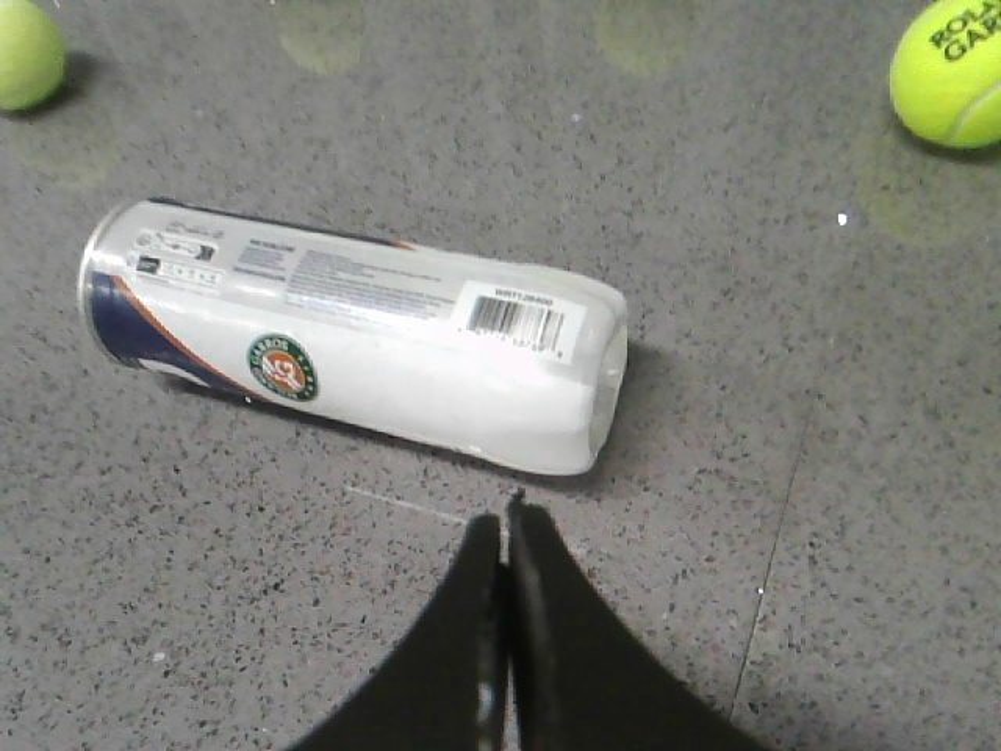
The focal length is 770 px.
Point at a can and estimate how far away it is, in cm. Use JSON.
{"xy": [488, 359], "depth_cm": 25.8}
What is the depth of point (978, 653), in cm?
25.2
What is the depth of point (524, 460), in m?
0.276
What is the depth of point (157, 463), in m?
0.331
